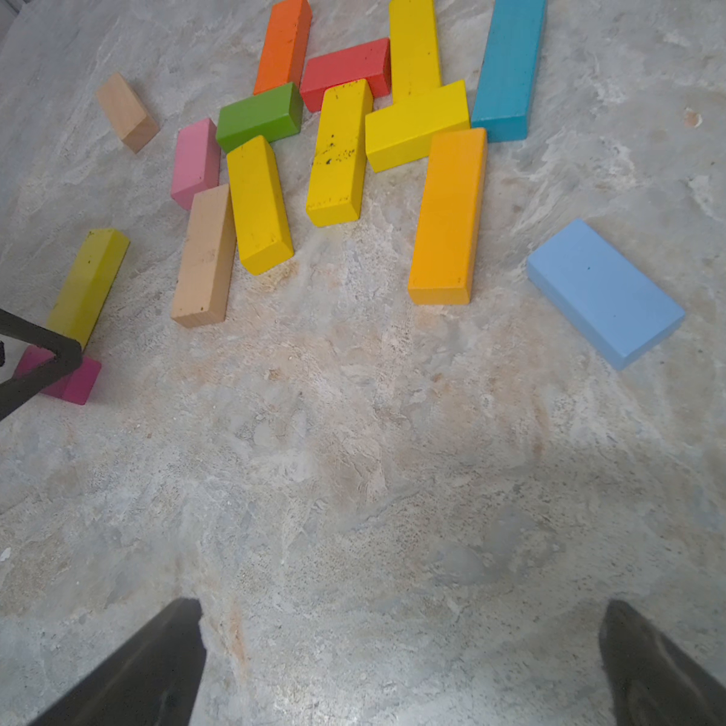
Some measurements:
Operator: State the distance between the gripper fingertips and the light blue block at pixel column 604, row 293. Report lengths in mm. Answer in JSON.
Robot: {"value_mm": 143}
